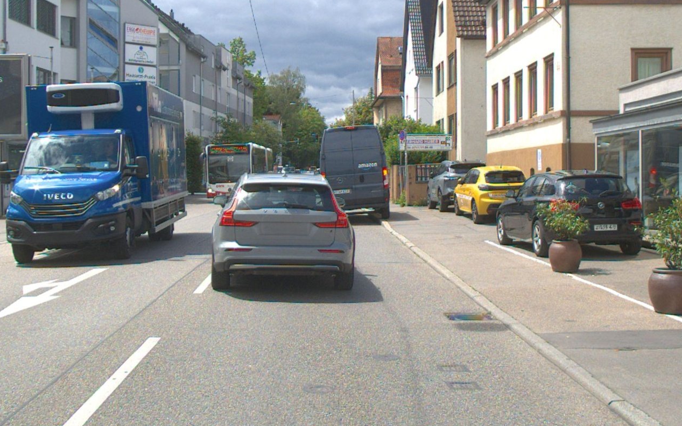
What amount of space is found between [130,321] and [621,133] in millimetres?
11638

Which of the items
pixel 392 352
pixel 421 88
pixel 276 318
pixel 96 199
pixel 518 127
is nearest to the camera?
pixel 392 352

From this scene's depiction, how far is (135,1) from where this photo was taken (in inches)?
1871

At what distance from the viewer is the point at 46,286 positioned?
458 inches

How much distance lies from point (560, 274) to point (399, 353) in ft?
19.3

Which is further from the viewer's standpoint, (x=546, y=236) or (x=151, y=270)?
(x=546, y=236)

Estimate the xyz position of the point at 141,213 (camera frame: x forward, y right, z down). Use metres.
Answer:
(16.09, -3.71, 0.01)

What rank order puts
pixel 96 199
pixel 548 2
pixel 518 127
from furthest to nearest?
pixel 518 127
pixel 548 2
pixel 96 199

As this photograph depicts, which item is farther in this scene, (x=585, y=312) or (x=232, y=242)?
(x=232, y=242)

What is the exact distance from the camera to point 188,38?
75.0m

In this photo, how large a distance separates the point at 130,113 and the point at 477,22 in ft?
84.0

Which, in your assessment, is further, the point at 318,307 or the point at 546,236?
the point at 546,236

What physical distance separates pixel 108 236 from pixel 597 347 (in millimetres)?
9424

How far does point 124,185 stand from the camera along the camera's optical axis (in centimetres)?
1531

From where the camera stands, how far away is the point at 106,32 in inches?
1826

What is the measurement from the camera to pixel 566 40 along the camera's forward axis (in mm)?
23445

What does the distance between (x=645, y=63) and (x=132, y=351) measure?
20.0 m

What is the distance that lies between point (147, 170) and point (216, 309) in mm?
6489

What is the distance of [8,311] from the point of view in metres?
9.57

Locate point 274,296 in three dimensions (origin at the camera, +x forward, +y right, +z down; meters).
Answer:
(10.80, -0.83, 0.99)

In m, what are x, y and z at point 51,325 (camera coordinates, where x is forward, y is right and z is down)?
(8.67, -2.90, 1.07)

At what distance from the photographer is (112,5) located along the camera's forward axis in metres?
47.2

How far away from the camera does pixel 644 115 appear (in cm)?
1588
